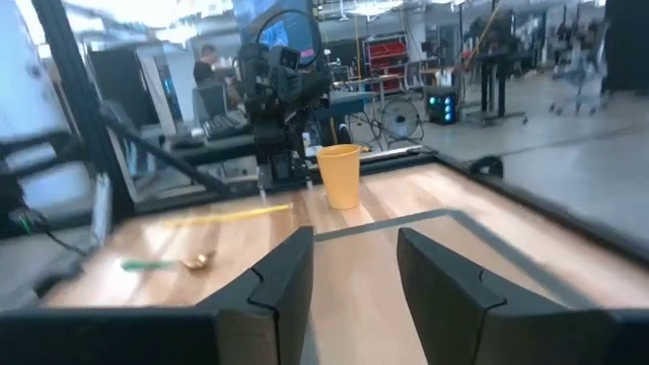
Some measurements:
Width of the yellow cup greater than 30 millimeters? Write 1 for yes and 0 for no.
1

I'd like the distance from the camera to the yellow cup. Use millimetres.
around 565 millimeters

Tell me how long the yellow cup is, end to end. Use millimetres.
around 118 millimeters

